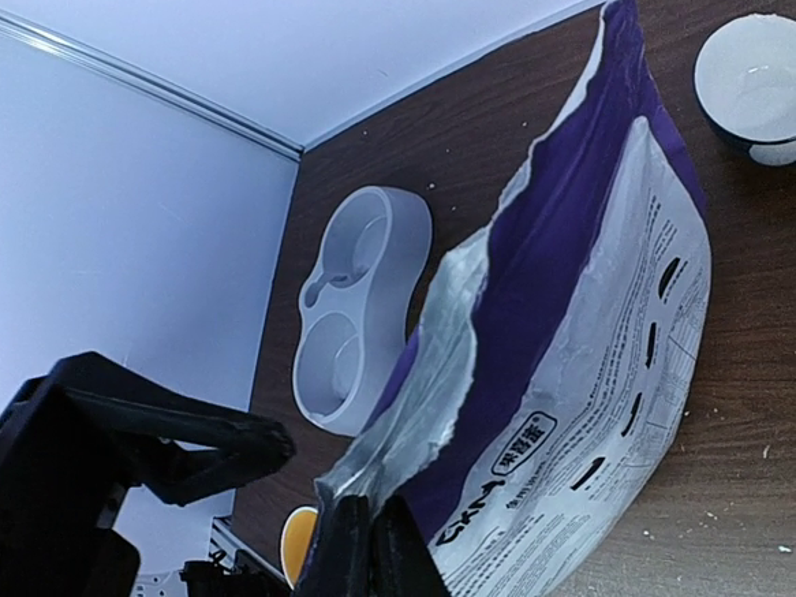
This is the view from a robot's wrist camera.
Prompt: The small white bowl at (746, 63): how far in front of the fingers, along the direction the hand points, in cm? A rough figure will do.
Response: 23

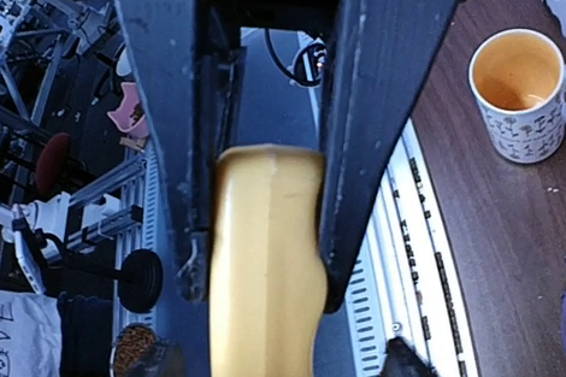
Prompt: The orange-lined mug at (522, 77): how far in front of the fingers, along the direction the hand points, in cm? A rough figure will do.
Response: 29

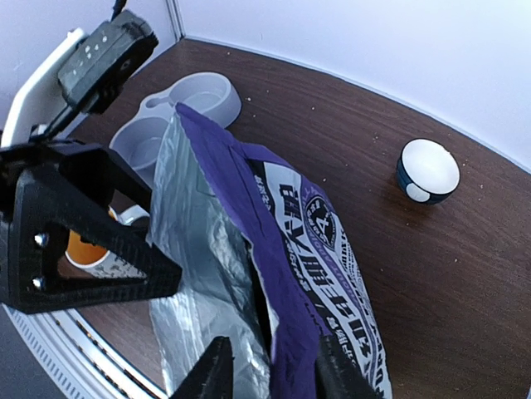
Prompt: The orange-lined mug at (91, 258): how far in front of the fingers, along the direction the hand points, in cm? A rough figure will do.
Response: 19

